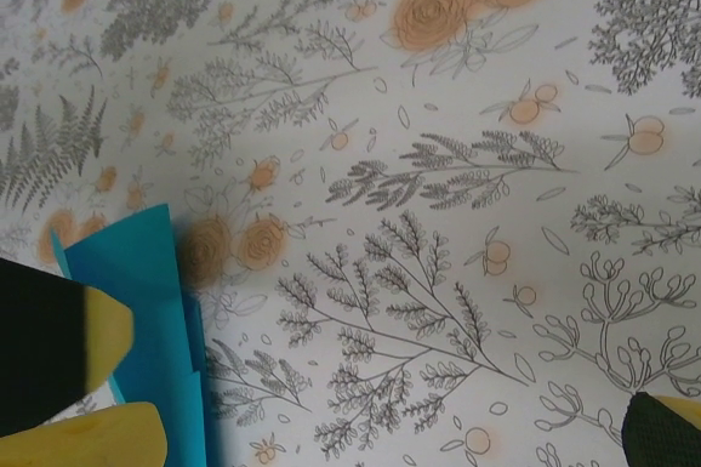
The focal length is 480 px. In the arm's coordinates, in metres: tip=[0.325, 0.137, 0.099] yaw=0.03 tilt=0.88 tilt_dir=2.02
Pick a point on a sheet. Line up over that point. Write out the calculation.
Sheet: pixel (467, 181)
Spot straight below the gripper: (505, 413)
Error right in the image: about -0.006 m
Error up in the image: about 0.092 m
Image right, in the arm's axes = (cos(yaw), sin(yaw)) = (cos(0.03), sin(0.03)) = (1.000, 0.030)
Image up, in the arm's axes = (-sin(yaw), cos(yaw)) = (-0.030, 1.000)
Move = error right * image right + error up * image up = -0.006 * (1.000, 0.030) + 0.092 * (-0.030, 1.000) = (-0.009, 0.092) m
New position = tip + move = (0.325, 0.137) + (-0.009, 0.092) = (0.316, 0.229) m
Length of the move = sqrt((-0.009)^2 + 0.092^2) = 0.092 m
Lined up before the move (within 0.02 m)? 0.092 >= 0.02, so no
